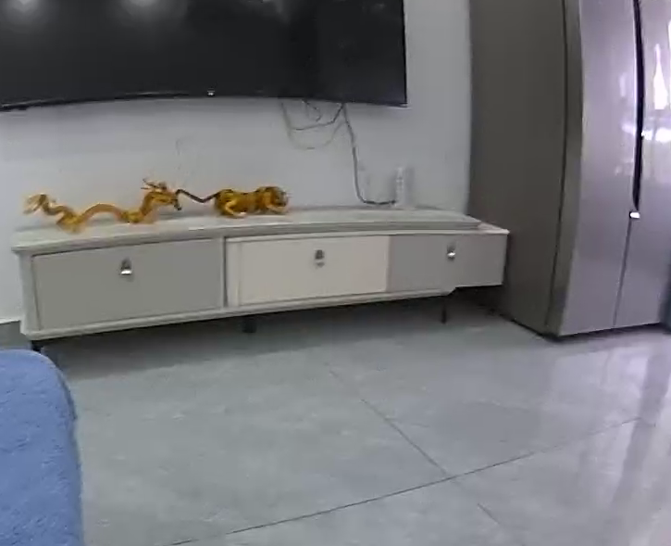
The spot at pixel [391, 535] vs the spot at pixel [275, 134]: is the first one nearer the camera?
Yes.
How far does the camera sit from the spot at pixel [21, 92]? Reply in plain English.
From the viewpoint of this photo, the spot at pixel [21, 92] is 1.50 m away.
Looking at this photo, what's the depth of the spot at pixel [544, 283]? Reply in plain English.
The z-distance from the camera to the spot at pixel [544, 283] is 2.09 m.
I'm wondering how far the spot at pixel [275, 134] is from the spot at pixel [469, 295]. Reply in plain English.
The spot at pixel [275, 134] lies at a distance from the spot at pixel [469, 295] of about 1.07 m.
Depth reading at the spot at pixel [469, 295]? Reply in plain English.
The spot at pixel [469, 295] appears at a camera distance of 2.45 m.
